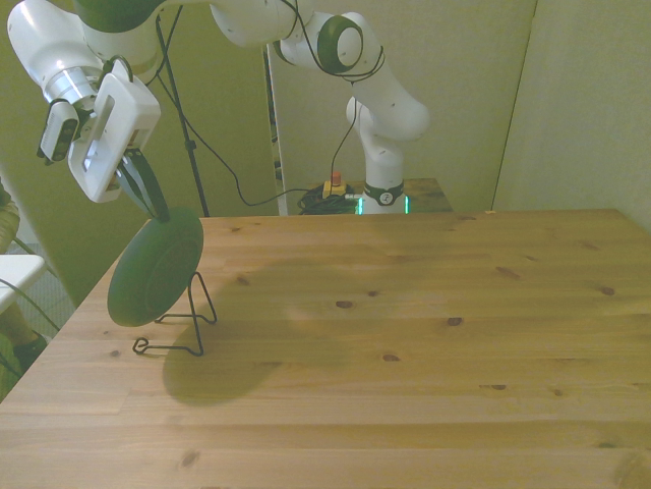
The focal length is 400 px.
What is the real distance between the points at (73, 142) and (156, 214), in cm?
16.0
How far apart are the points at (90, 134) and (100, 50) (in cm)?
11.8
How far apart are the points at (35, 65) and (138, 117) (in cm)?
17.6
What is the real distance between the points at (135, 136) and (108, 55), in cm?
13.6
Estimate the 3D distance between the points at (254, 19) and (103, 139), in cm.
32.9
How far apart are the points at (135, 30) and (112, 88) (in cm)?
10.1
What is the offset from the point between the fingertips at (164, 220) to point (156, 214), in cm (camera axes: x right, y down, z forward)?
-0.5, -0.7, -1.3
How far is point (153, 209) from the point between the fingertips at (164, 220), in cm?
2.1
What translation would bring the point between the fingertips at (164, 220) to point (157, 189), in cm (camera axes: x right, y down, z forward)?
-0.9, -4.1, -0.2
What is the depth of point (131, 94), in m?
0.470
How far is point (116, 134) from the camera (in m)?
0.501
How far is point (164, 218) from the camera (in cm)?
52.4
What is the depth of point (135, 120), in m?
0.475
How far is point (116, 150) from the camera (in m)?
0.511
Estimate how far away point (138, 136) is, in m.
0.517
